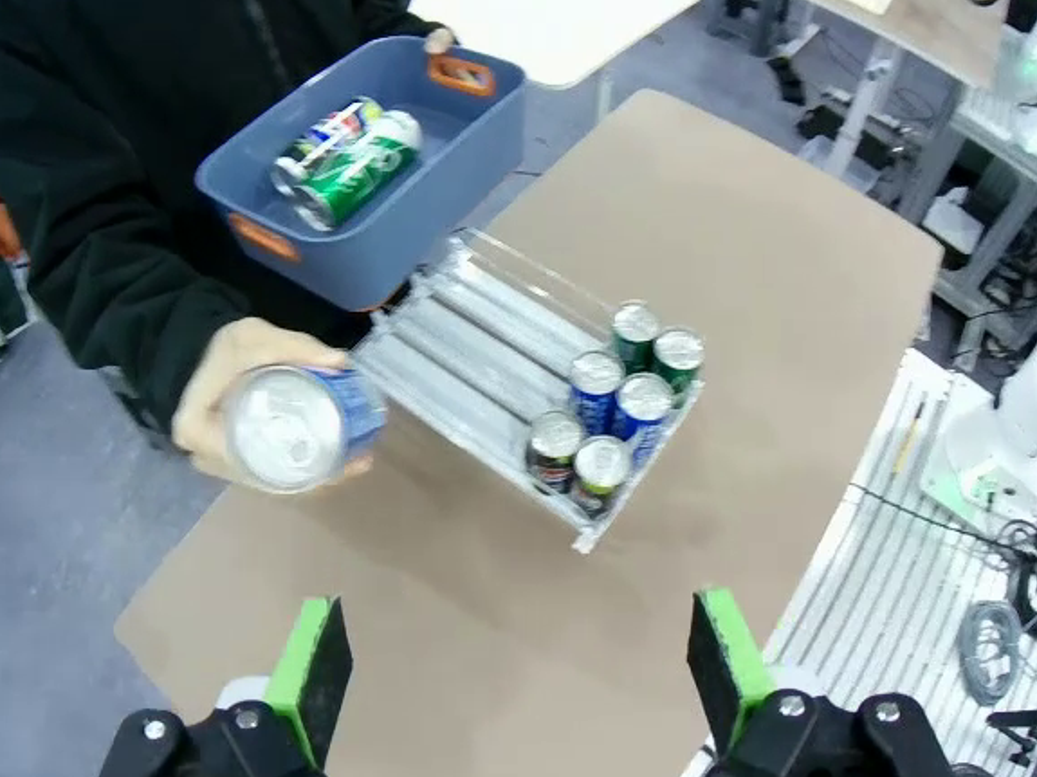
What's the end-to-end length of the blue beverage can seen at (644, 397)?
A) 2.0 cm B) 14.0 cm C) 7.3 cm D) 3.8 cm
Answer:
C) 7.3 cm
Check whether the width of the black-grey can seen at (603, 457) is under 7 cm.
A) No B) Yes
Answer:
B) Yes
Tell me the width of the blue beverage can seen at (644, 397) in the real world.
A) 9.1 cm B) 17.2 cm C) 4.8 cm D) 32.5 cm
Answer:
C) 4.8 cm
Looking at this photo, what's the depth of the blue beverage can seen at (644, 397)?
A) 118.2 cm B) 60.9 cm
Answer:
B) 60.9 cm
